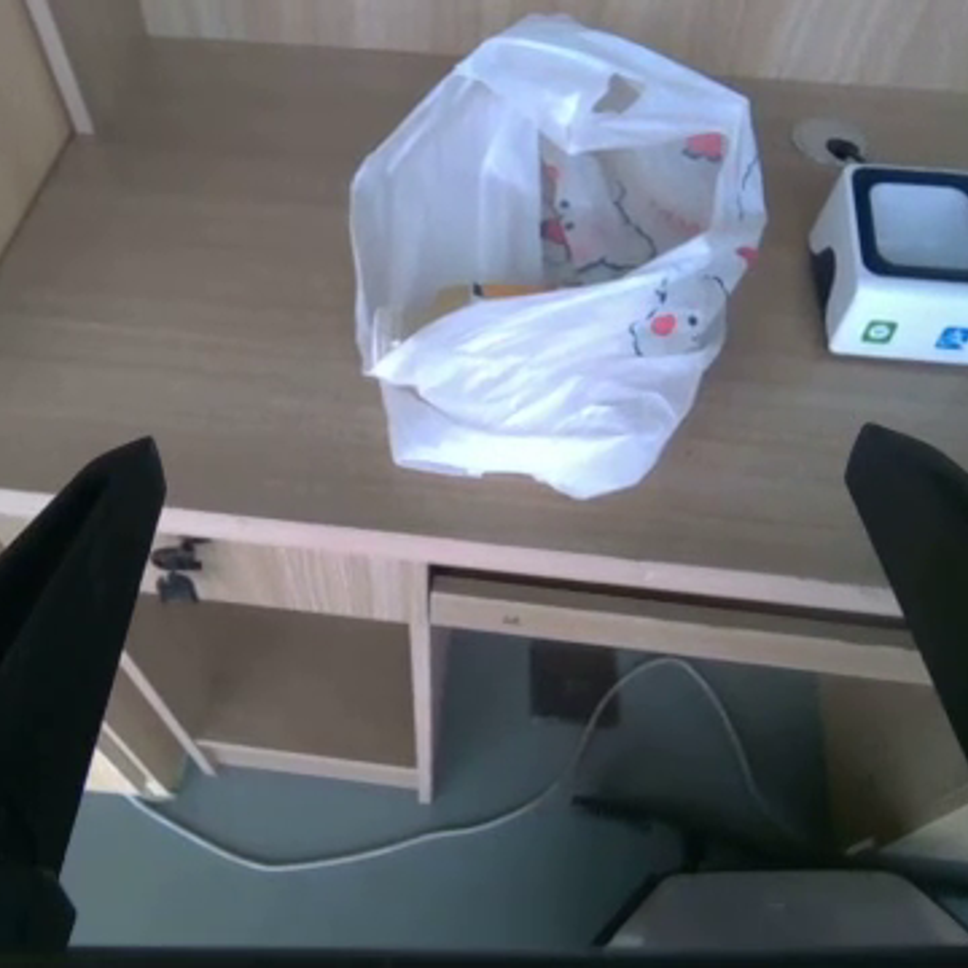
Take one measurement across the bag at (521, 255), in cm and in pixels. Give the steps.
Actual size ≈ 24.0 cm
Endpoints: (354, 194), (725, 330)
Size in the image = √((725 - 354)² + (330 - 194)²) = 395 px
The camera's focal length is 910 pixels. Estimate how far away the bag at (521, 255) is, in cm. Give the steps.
Depth = focal length · actual size / size in the image = 910 · 24.0 / 395 = 55.3 cm
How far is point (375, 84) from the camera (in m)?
0.719
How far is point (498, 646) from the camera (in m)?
1.184
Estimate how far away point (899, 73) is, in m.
0.696
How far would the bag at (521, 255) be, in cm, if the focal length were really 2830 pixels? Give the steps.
Depth = focal length · actual size / size in the image = 2830 · 24.0 / 395 = 171.9 cm
